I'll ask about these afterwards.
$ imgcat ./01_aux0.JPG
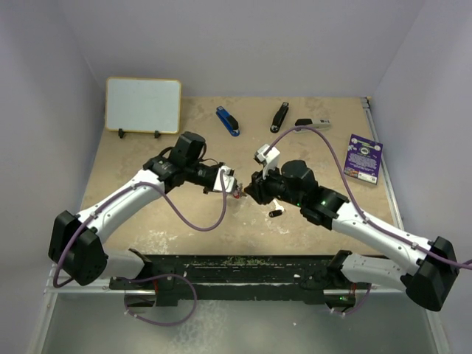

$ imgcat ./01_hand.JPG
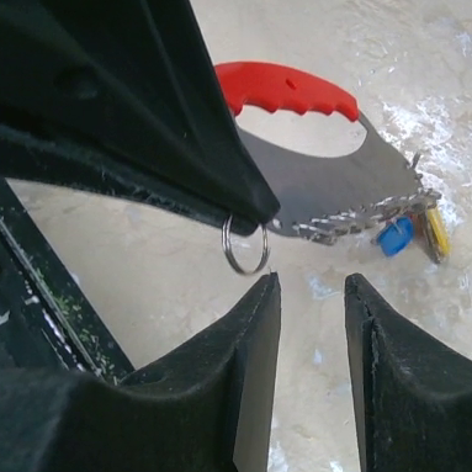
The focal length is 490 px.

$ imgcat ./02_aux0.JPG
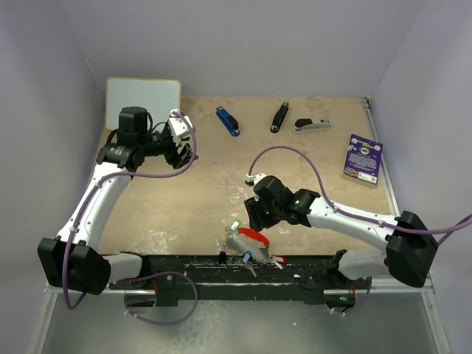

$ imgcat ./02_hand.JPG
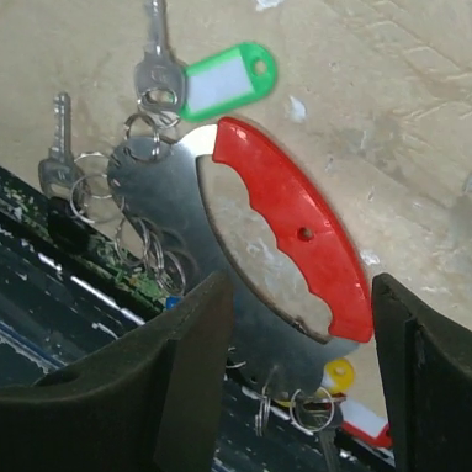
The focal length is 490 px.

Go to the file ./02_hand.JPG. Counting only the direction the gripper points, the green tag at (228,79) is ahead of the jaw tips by 8.9cm.
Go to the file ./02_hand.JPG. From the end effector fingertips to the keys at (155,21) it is 12.6cm.
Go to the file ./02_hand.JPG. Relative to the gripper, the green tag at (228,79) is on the left.
